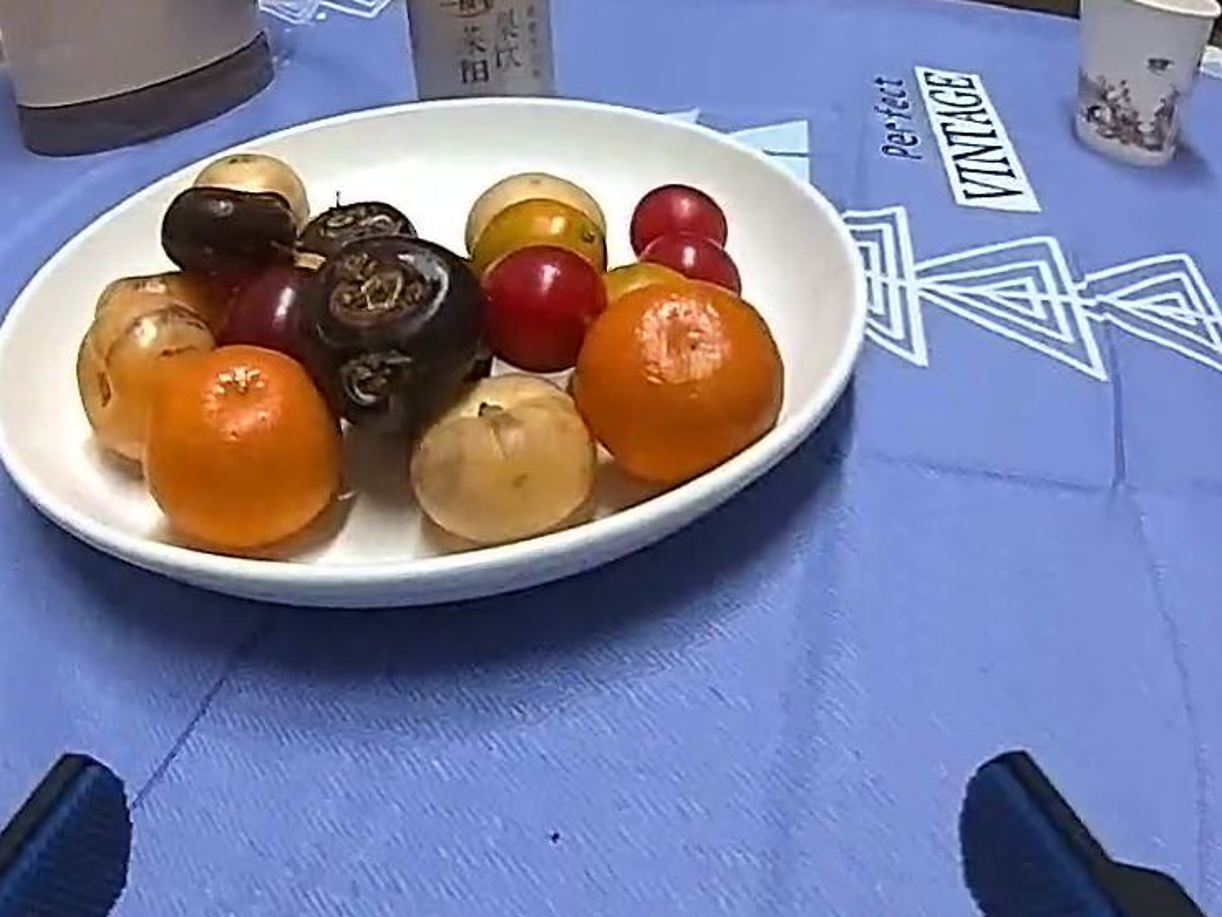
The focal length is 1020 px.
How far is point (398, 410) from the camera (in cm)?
22.3
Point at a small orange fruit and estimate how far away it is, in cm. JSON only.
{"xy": [239, 456], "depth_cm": 21.8}
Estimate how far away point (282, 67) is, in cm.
55.7
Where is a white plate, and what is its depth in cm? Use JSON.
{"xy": [423, 156], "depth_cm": 38.3}
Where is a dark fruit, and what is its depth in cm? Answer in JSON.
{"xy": [395, 305], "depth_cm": 22.3}
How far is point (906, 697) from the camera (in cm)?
20.6
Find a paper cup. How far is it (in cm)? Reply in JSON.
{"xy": [1141, 22], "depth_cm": 36.1}
